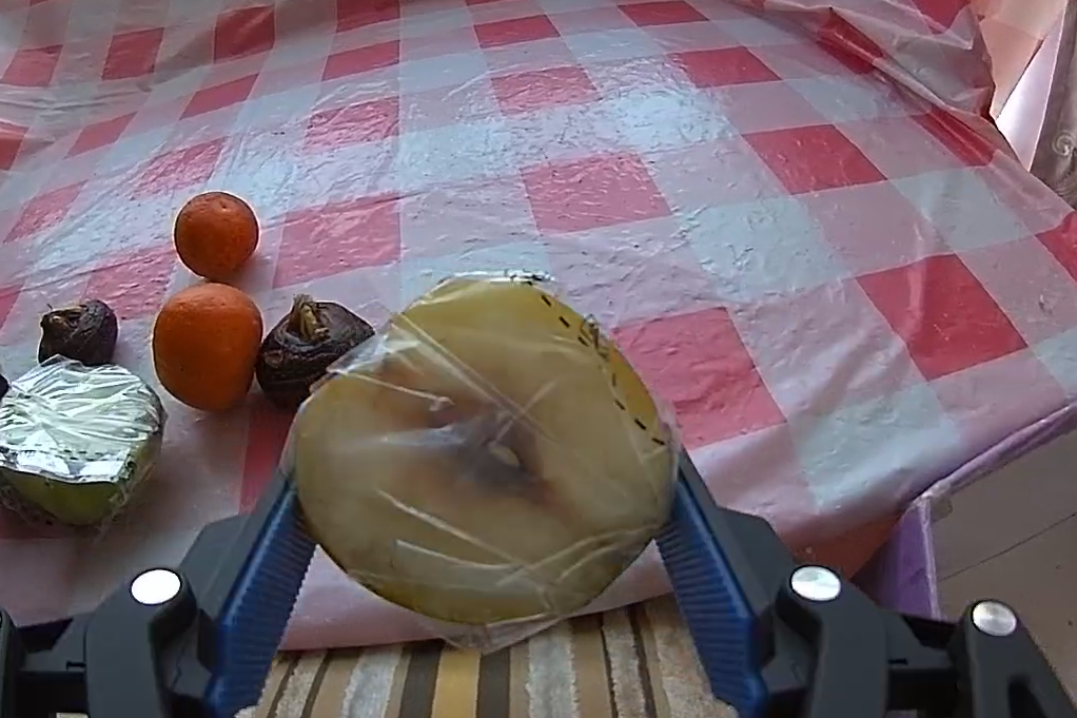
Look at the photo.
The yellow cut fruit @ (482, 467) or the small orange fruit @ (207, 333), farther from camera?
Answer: the small orange fruit
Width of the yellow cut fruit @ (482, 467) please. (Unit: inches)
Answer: 2.3 inches
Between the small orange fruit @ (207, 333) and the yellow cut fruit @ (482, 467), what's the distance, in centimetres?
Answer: 13.0 centimetres
